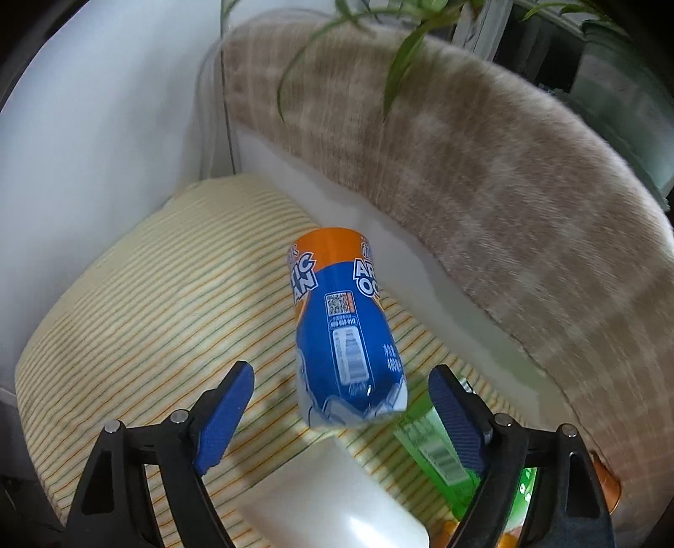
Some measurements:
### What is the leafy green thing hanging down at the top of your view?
A houseplant

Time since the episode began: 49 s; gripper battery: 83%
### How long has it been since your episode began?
49 s

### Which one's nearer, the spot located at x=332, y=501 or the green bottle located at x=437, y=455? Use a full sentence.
Of the two, the spot located at x=332, y=501 and the green bottle located at x=437, y=455, the one nearest the camera is the spot located at x=332, y=501.

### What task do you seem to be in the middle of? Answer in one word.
Grasping

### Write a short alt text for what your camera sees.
A gripper's open fingers reach toward several objects on a striped cloth.

